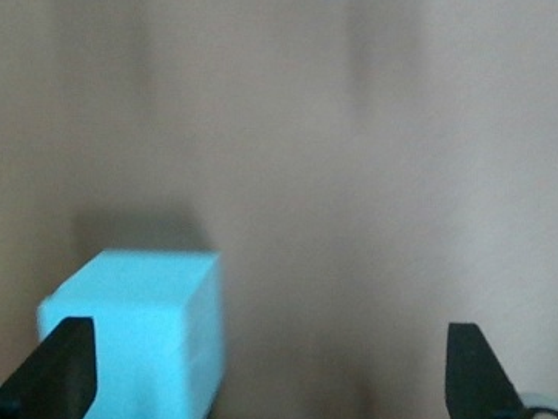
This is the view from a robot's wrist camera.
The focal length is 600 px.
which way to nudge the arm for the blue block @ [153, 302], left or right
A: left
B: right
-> A
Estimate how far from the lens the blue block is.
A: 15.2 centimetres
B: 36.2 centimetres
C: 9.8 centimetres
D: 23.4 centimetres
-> D
